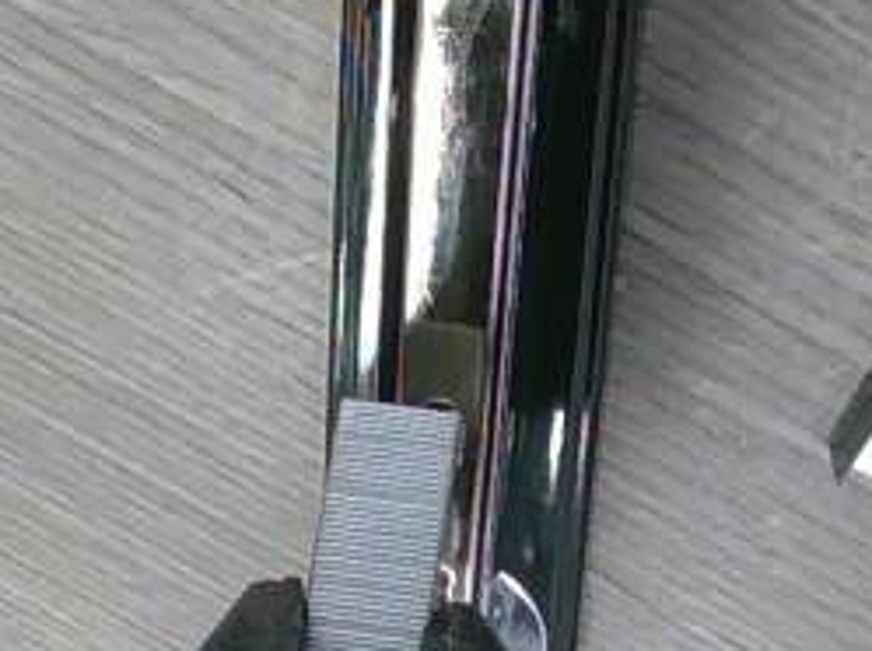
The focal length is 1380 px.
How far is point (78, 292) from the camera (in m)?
0.186
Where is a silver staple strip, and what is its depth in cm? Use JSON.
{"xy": [386, 512], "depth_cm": 13.5}
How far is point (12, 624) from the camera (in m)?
0.215
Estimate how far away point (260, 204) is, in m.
0.175
